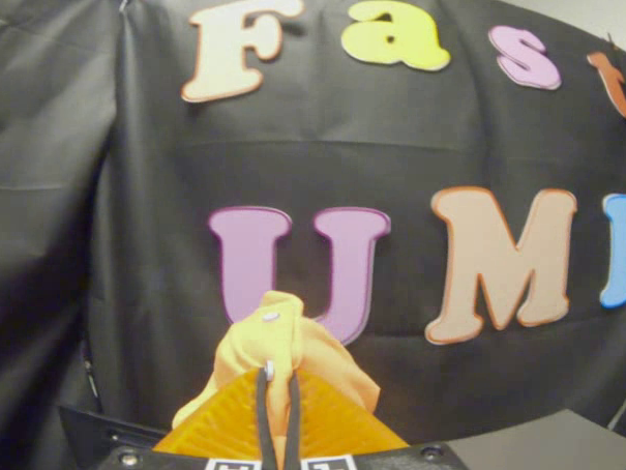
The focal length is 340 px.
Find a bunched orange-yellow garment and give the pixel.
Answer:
(286, 340)

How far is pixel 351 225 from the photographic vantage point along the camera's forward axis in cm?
54.3

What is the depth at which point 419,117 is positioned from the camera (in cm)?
54.8

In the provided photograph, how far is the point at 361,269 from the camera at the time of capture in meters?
0.546

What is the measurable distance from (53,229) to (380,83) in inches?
25.56

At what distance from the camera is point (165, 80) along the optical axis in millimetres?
592

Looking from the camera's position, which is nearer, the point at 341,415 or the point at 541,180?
the point at 341,415

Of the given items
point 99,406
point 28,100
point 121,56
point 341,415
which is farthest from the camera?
point 121,56

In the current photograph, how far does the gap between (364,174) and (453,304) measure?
0.951ft

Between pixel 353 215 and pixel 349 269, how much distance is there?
0.329 ft

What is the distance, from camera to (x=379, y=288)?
0.544m

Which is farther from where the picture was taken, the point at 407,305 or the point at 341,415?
the point at 407,305

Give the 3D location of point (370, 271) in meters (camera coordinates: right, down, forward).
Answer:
(0.095, 0.068, 0.544)

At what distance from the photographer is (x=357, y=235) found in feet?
1.779

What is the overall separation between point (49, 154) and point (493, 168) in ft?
2.568

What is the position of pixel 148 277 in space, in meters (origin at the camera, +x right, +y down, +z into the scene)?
(-0.312, 0.096, 0.589)

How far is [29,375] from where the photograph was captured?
1.246 feet

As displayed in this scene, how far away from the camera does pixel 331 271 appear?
557mm
